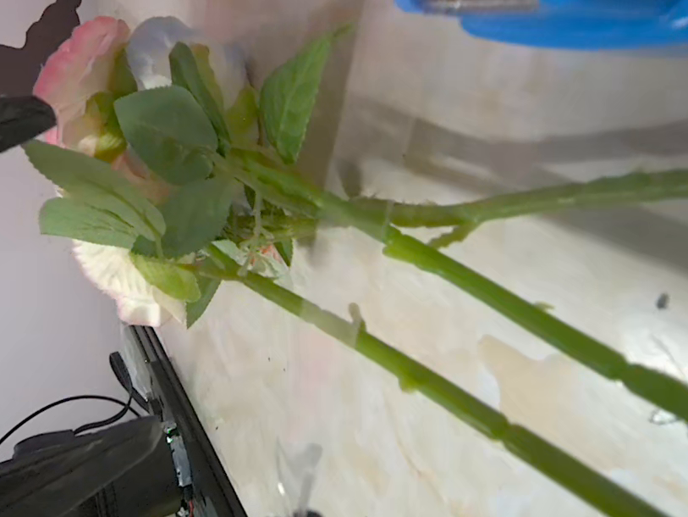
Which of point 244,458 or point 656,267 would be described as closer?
point 656,267

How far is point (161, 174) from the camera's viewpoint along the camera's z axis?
0.213m

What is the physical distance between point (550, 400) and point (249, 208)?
0.102 m

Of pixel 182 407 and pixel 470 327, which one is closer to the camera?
pixel 470 327

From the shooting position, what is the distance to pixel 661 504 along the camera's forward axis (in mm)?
124

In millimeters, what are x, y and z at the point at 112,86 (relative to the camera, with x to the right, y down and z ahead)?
(-101, -70, 236)

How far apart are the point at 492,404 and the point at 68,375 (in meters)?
0.682

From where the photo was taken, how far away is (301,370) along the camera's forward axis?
0.263 meters

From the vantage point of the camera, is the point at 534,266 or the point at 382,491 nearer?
the point at 534,266

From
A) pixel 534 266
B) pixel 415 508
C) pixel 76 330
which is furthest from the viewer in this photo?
pixel 76 330

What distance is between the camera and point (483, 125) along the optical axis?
0.472 ft

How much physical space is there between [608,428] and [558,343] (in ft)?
0.062

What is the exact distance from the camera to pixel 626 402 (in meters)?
0.126

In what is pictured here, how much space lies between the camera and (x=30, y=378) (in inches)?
26.88

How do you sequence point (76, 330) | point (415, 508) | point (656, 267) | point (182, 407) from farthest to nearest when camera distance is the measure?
point (76, 330) > point (182, 407) > point (415, 508) > point (656, 267)

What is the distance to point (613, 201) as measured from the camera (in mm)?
119

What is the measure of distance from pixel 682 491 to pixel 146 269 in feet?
0.546

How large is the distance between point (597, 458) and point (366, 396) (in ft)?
0.313

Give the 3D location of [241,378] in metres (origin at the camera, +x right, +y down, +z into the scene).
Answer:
(-0.063, 0.066, 0.339)

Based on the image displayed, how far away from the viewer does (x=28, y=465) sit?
0.445 ft

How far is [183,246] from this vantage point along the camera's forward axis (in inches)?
7.13

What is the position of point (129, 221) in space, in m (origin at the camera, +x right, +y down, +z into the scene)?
(-0.071, -0.012, 0.181)

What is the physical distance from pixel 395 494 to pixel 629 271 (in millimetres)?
127
